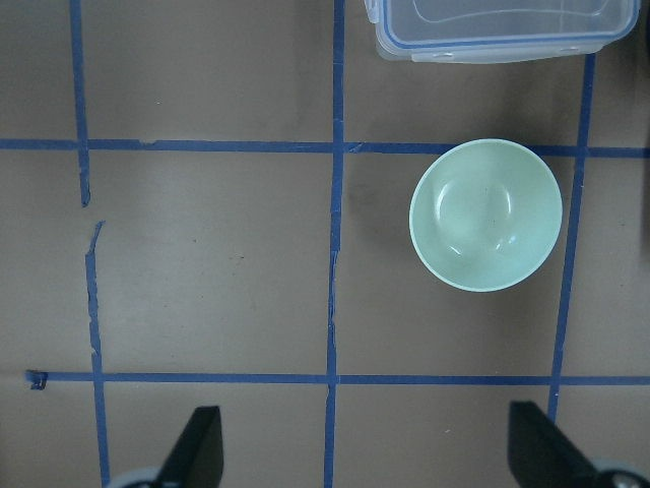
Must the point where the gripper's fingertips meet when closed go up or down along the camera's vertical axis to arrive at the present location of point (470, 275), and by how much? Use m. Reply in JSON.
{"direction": "up", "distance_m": 0.029}

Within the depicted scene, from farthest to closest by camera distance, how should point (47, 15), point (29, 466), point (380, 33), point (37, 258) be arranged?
point (29, 466)
point (37, 258)
point (47, 15)
point (380, 33)

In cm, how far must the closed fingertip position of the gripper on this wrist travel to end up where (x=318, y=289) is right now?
32.2

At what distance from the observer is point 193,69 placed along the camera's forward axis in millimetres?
443

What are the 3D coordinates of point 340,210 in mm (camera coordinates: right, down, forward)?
(13, -33, 467)

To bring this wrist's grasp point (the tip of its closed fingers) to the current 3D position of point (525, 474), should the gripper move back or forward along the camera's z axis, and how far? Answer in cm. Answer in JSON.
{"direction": "back", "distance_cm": 2.7}

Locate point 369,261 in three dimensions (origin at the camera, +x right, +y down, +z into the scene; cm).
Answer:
(4.2, 1.8, 47.7)

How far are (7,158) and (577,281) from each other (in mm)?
578

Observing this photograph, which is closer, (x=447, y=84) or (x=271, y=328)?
(x=447, y=84)

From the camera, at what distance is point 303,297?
482 millimetres

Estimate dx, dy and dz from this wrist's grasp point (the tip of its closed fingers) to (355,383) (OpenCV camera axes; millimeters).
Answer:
(19, 90, 339)

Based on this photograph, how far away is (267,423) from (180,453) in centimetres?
41.5

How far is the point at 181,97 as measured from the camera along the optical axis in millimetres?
447

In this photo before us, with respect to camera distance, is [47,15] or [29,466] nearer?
[47,15]

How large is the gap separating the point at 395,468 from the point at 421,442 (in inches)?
1.63

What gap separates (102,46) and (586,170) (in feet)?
1.567

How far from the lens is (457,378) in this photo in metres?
0.500

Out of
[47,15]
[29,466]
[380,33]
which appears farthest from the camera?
[29,466]

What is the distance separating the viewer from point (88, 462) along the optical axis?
0.512 meters

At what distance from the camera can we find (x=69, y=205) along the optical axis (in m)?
0.463

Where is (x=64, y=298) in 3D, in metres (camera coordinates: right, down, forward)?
(-0.267, 0.055, 0.479)

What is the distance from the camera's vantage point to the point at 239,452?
0.513 m

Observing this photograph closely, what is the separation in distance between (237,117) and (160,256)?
0.157 m

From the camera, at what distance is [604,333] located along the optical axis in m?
0.493

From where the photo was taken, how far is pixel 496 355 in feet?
1.628

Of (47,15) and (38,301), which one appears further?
(38,301)
